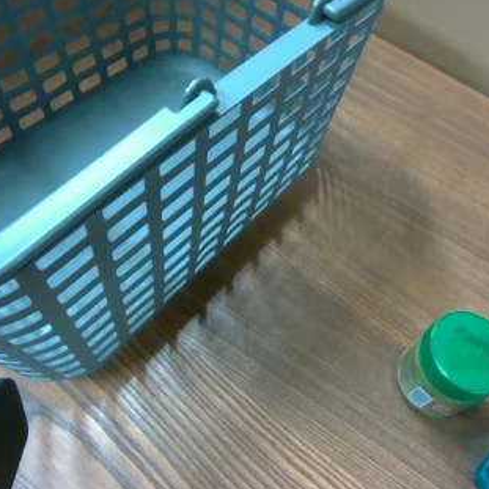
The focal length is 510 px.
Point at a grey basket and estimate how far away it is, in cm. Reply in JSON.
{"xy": [58, 98], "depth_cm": 54.6}
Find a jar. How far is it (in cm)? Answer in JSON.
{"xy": [455, 368], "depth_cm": 37.7}
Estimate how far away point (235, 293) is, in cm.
48.1
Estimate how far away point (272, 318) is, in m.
0.47
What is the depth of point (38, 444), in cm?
39.1
